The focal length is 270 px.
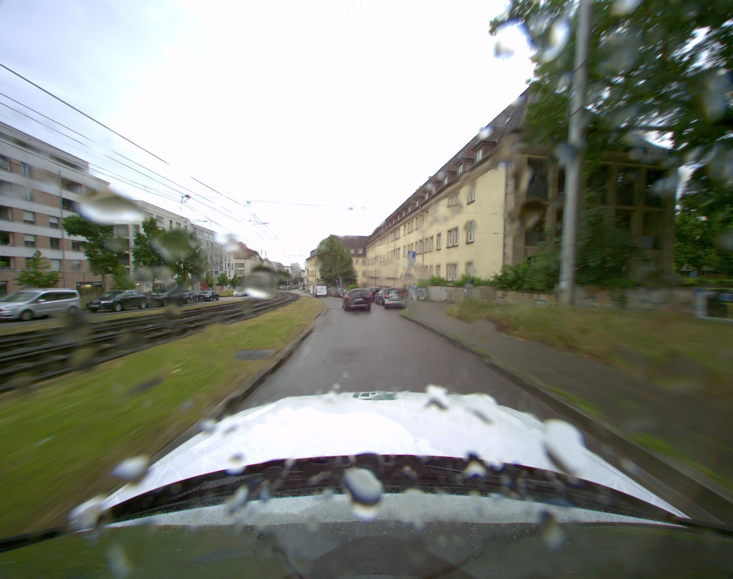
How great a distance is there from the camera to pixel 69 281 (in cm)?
3969

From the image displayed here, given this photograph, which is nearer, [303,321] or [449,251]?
[303,321]

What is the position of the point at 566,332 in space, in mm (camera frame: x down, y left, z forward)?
(963, -4266, 6019)

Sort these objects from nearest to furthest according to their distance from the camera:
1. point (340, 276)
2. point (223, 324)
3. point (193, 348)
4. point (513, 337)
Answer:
point (193, 348) → point (513, 337) → point (223, 324) → point (340, 276)

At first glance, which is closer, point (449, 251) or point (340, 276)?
point (449, 251)

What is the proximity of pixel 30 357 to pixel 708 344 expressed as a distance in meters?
13.1

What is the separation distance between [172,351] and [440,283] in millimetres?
20850

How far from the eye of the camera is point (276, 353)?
605cm

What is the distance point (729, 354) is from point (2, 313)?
2698cm

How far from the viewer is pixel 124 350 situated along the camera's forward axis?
669 cm

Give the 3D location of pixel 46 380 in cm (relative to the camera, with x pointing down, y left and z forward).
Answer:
(146, 518, 437)

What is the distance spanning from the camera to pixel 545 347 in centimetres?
576

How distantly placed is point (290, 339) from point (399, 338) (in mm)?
3041

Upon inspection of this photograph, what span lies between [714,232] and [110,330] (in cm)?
7107

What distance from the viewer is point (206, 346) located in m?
6.40

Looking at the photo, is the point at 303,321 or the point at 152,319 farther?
the point at 152,319

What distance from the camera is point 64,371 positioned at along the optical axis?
185 inches

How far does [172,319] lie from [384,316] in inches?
417

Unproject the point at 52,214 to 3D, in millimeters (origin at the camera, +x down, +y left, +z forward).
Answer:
(-9879, 43465, 37354)

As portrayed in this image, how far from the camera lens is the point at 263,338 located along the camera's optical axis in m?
7.35

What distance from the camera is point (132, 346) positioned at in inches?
277

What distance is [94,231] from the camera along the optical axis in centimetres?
2244

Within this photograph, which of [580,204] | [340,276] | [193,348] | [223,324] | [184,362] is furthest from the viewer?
[340,276]
